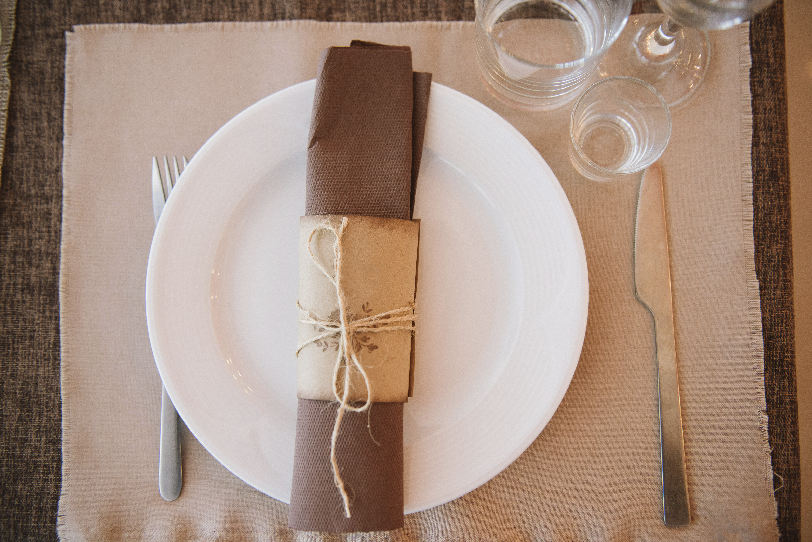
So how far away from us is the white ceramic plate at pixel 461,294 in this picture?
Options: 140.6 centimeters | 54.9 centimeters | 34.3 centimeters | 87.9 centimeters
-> 34.3 centimeters
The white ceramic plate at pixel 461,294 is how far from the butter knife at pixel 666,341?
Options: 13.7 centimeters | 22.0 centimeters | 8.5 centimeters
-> 13.7 centimeters
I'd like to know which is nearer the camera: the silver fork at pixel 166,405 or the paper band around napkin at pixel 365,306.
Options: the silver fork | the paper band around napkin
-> the paper band around napkin
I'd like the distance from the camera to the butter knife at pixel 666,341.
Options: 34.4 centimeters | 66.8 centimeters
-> 34.4 centimeters
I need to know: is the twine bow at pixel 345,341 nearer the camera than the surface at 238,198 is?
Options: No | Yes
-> Yes
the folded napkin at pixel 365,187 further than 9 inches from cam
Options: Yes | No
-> Yes
